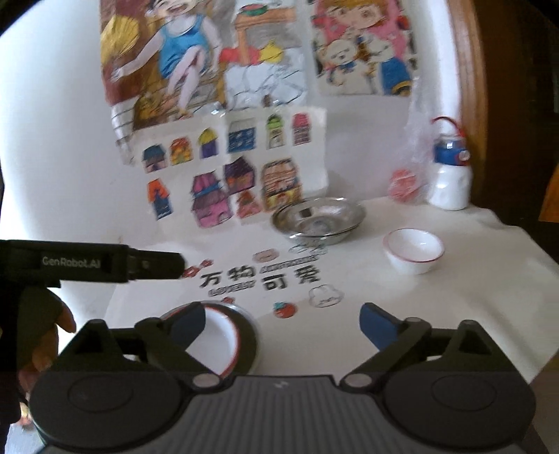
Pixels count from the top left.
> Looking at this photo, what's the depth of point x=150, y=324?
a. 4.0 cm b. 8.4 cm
b
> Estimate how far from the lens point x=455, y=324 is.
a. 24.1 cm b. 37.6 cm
a
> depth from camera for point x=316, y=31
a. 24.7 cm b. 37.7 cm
b
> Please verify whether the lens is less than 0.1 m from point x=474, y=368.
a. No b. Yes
b
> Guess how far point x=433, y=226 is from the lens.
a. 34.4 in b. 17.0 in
b
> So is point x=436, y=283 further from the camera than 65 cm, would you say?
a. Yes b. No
b
